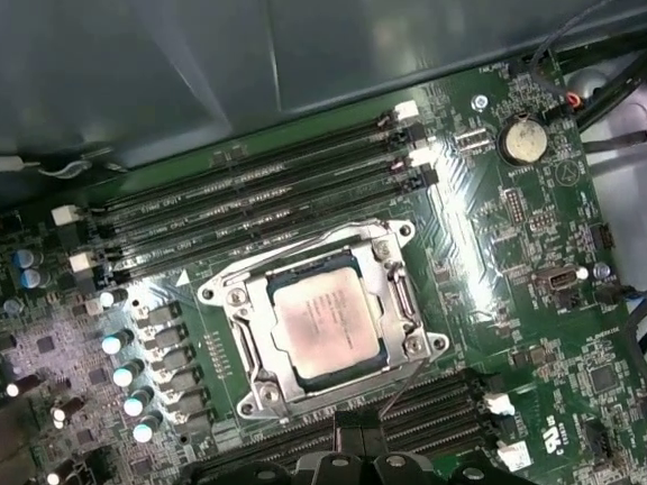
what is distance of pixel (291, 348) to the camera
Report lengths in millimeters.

That's 196 mm.

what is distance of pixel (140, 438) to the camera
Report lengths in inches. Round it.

The depth is 8 in.

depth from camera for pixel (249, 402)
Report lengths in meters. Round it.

Estimated at 0.20 m.

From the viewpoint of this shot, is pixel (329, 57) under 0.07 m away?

no

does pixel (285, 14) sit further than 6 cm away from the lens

yes

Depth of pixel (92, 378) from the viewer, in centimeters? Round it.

20 cm, roughly.

